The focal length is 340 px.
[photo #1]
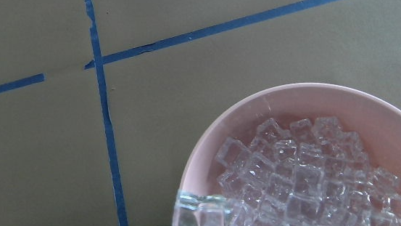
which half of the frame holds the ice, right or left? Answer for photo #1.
right

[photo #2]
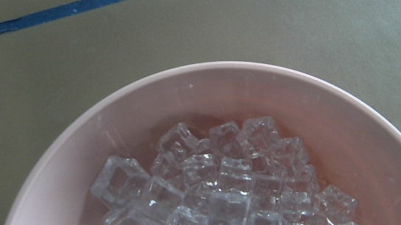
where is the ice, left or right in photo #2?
left

